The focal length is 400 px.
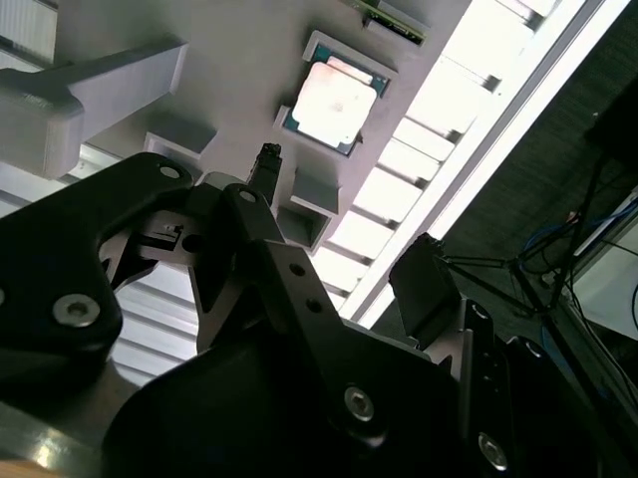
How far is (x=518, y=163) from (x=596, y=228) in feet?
0.913

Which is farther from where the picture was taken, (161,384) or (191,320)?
(191,320)

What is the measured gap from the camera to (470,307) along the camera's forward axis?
4.63 inches

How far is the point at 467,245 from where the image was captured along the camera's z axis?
131.2cm

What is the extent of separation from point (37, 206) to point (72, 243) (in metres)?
0.012

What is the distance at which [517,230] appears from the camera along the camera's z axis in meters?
1.274

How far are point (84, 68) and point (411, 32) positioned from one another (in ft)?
0.522

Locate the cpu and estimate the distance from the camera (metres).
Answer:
[334,105], 0.242 metres

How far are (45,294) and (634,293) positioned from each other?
5.073 ft

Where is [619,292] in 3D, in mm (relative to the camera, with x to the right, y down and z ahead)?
(935, 171, 1209)

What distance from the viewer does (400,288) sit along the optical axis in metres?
0.144

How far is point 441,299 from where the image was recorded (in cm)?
12.4

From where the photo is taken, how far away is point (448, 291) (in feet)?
0.409

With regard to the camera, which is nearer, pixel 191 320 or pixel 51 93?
pixel 51 93

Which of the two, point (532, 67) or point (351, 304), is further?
point (351, 304)

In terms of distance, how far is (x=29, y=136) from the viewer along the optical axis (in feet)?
0.429

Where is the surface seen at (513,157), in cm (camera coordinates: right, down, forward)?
(57.2, -23.1, 114.4)

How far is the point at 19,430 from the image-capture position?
51 millimetres
